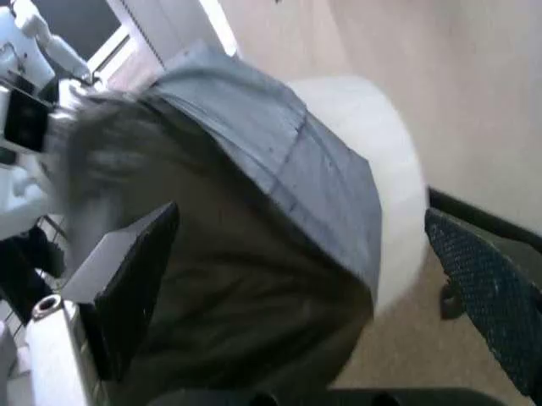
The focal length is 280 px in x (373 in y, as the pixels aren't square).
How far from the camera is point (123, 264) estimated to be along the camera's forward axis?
78 mm

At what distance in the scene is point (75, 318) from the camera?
0.06 meters

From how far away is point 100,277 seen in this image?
0.07 metres

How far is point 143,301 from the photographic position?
8.9 centimetres

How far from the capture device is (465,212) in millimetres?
486
